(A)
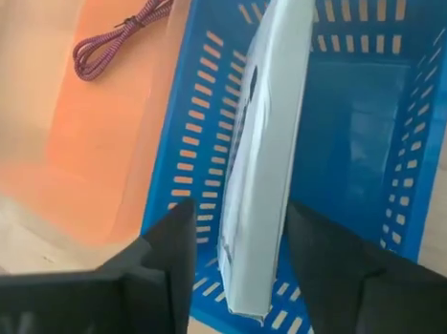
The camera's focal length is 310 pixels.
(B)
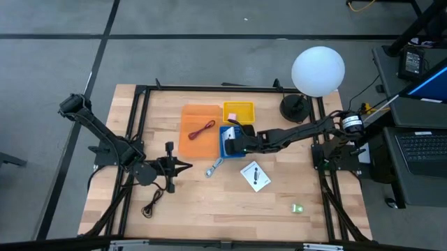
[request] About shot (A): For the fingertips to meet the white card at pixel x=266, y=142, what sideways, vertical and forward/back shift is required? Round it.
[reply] Right: 0 cm, then up: 3 cm, then back: 1 cm.
